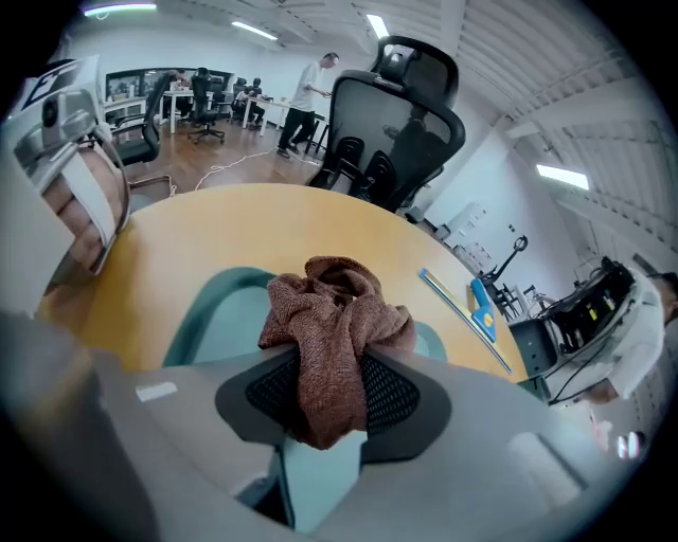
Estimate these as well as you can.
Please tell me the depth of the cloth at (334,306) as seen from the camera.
0.104 m.
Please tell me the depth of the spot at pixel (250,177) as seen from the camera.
1.664 m.
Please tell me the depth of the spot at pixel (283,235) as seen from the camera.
0.178 m.
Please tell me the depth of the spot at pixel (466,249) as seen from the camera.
3.031 m.
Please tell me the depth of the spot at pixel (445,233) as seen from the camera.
3.102 m.
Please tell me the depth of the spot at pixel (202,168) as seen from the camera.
1.384 m.
